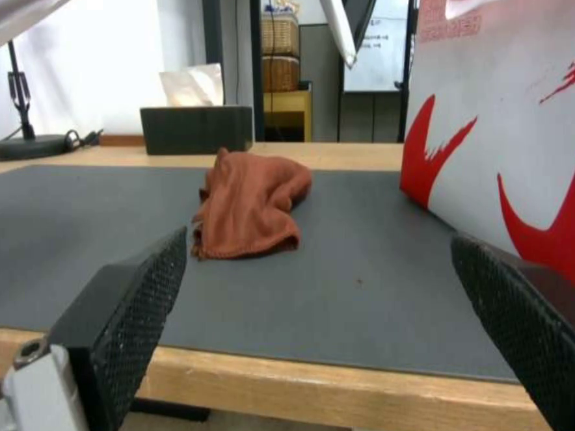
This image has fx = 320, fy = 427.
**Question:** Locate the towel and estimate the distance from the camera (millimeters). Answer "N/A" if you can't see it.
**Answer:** 250,207, 304mm

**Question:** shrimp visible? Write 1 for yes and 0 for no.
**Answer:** 0

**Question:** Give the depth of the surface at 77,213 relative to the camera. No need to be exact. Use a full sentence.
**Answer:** Seen from the camera, the surface at 77,213 lies at a depth of 394mm.

